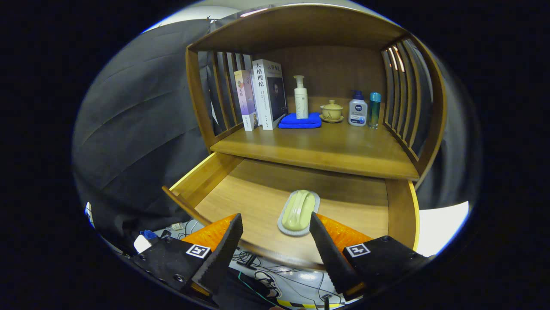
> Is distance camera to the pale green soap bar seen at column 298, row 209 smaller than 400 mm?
yes
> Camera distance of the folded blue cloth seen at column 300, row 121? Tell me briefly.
The folded blue cloth seen at column 300, row 121 sits about 414 mm away.
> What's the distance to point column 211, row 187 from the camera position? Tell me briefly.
Approximately 376 mm.
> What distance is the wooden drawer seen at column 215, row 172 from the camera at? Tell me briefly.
I'd say 385 mm.
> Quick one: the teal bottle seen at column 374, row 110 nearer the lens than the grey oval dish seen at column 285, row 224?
no
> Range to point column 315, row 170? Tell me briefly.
Roughly 411 mm from the viewpoint.
